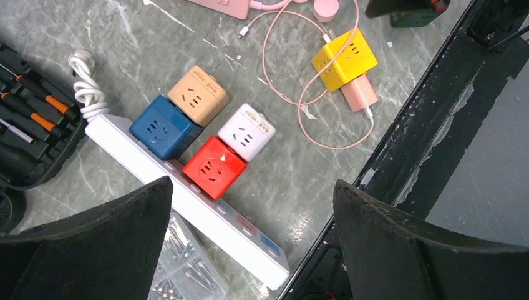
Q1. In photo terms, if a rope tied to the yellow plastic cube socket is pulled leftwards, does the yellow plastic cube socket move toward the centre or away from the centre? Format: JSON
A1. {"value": "toward the centre"}

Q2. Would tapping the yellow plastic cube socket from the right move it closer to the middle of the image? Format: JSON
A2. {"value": "yes"}

